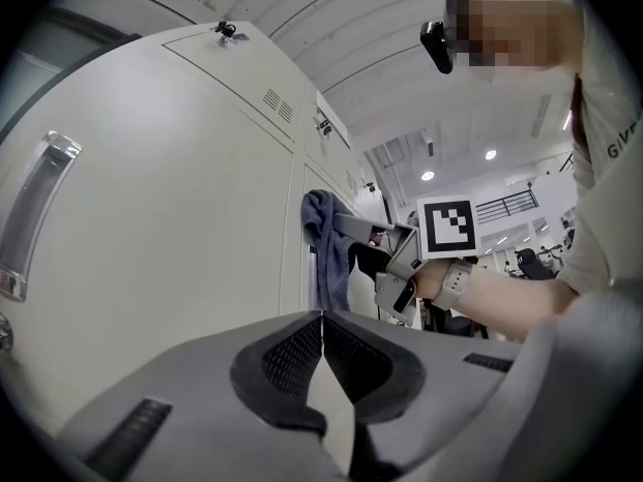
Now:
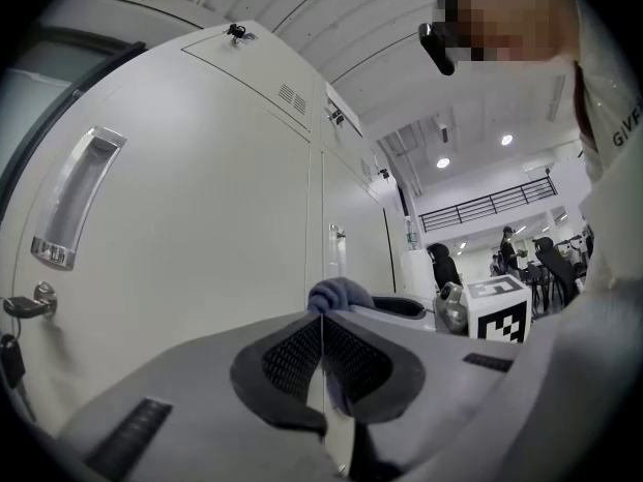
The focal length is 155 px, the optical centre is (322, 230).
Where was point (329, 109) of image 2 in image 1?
[317, 118]
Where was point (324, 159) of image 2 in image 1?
[307, 171]
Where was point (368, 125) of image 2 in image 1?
[356, 137]
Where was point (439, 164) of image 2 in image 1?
[424, 177]
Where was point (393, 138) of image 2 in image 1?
[381, 150]
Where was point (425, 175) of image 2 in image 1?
[409, 187]
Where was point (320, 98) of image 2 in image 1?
[308, 107]
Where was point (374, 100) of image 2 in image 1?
[364, 112]
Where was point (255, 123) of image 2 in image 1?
[234, 130]
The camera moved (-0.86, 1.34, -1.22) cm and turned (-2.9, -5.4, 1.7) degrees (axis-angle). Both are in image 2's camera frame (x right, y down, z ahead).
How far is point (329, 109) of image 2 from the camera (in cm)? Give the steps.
Same point in image 1: (317, 118)
Lens distortion: too large to triangulate
Depth ~ 39.3 cm
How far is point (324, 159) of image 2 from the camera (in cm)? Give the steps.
Same point in image 1: (307, 171)
Lens distortion: small
With the camera's turn undone = (307, 171) rotated by (2.9, 5.4, -1.7) degrees = (320, 162)
Shift in x = 320 - 324 = -4 px, too small to triangulate
Depth ~ 28.1 cm
